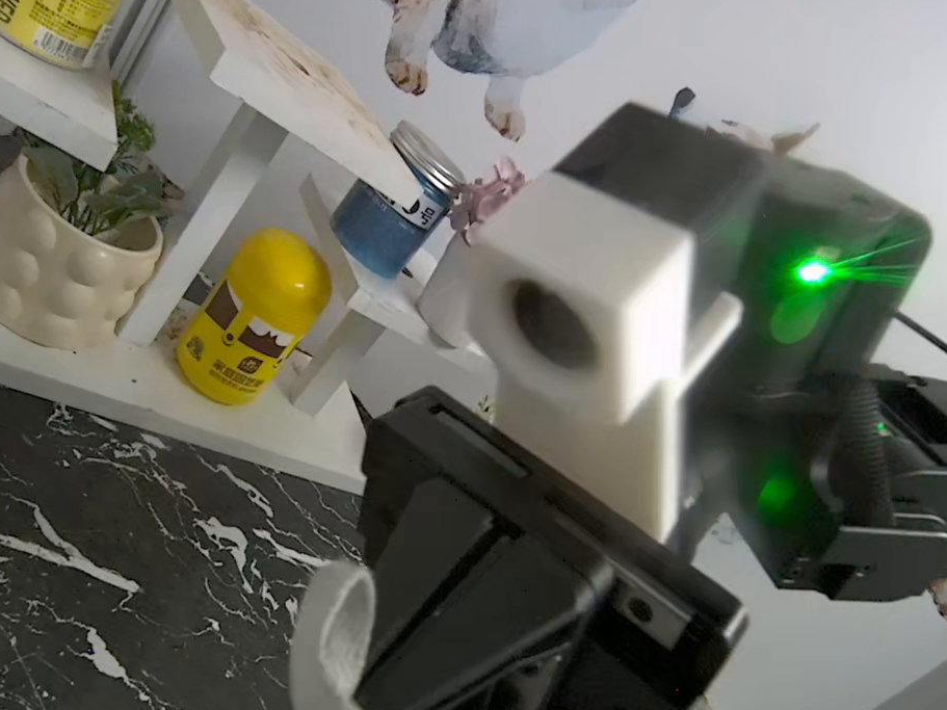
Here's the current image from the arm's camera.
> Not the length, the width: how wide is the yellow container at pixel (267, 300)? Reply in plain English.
To fit around the yellow container at pixel (267, 300), the fingers should spread 6.9 cm.
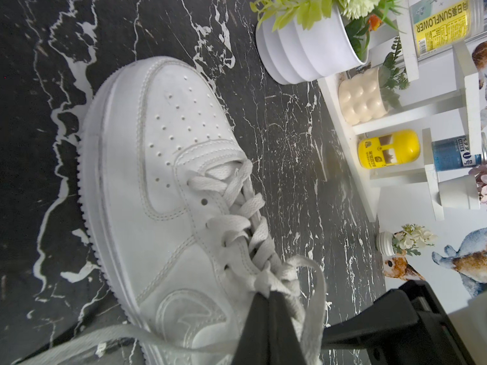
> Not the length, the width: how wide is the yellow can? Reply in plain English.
To fit around the yellow can, the fingers should spread 6.6 cm.
